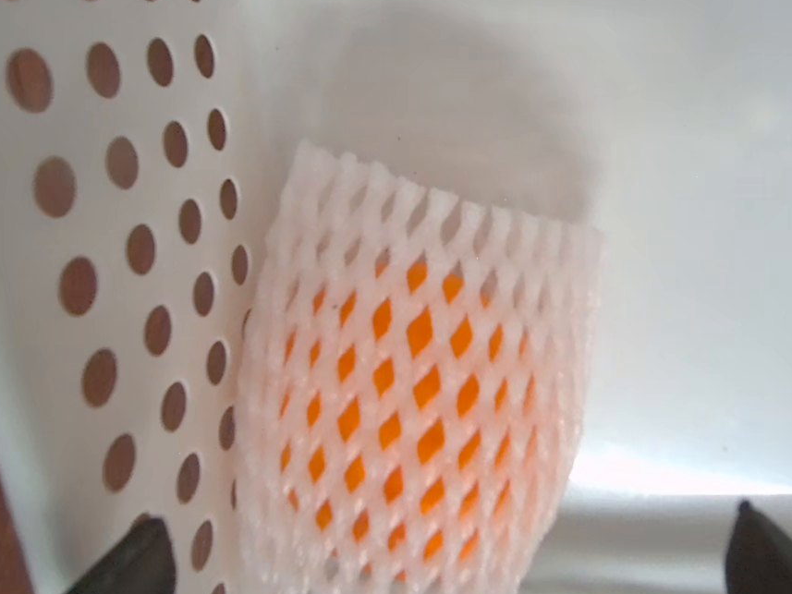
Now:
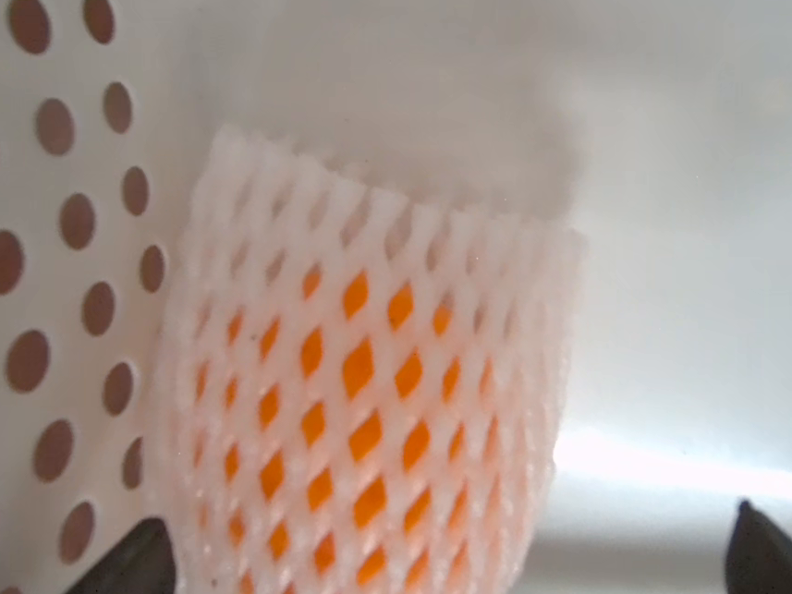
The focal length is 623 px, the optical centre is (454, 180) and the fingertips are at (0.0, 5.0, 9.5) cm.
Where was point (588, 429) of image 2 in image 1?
[611, 410]
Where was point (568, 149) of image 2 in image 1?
[587, 158]
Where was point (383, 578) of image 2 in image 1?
[441, 506]
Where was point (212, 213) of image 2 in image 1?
[299, 212]
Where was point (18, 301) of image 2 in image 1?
[151, 285]
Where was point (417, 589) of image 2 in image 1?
[469, 517]
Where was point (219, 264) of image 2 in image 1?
[313, 255]
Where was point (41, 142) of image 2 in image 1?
[166, 154]
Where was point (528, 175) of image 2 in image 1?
[553, 180]
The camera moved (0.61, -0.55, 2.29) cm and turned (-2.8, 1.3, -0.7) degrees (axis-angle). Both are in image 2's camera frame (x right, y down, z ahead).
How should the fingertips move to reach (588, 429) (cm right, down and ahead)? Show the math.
Same point in image 1: (611, 410)
Lens distortion: small
Without the rotation = (611, 410) rotated by (2.8, -1.3, 0.7) degrees = (591, 377)
Shift in y = 377 − 429 = -52 px
Pixels from centre = 377 − 180 = 197 px
Depth = (focal length × move down − pixels from centre × move ahead) / shift = (623 × (-0.55) − 197 × 2.29) / (-52) = (-342.65 − 451.13) / (-52) = -793.78 / (-52) = 15.3 cm
Right of the camera ≈ 3.3 cm
Down from the camera ≈ 5.7 cm
Offset = (right, down, depth) − fingertips = (3.3, 5.7, 15.3) − (0.0, 5.0, 9.5) = (3.3, 0.7, 5.8) cm
If I closed now, would that point be between the fingertips? no
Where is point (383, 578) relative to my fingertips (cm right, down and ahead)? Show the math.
Same point in image 1: (441, 506)
Lens distortion: small
Without the rotation = (441, 506) rotated by (2.8, -1.3, 0.7) degrees = (424, 468)
Shift in y = 468 − 578 = -110 px
Pixels from centre = 468 − 180 = 288 px
Depth = (focal length × move down − pixels from centre × move ahead) / shift = (623 × (-0.55) − 288 × 2.29) / (-110) = (-342.65 − 659.52) / (-110) = -1002.17 / (-110) = 9.1 cm
Right of the camera ≈ -1.0 cm
Down from the camera ≈ 5.4 cm
Offset = (right, down, depth) − fingertips = (-1.0, 5.4, 9.1) − (0.0, 5.0, 9.5) = (-1.0, 0.4, -0.4) cm
If I closed now, would that point be between the fingertips? yes
